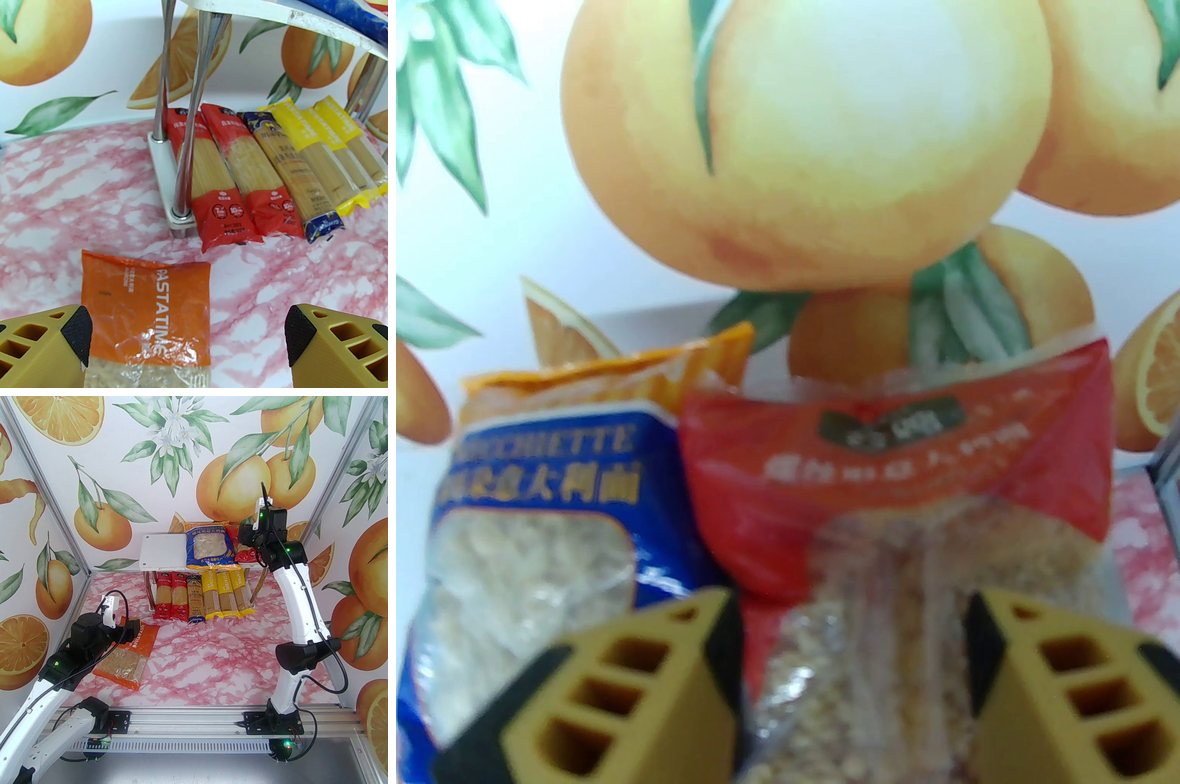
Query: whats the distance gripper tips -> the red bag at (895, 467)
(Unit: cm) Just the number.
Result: 6.3
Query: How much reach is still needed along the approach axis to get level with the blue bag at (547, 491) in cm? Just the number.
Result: 6.6
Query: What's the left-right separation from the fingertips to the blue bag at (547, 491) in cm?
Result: left 11.7
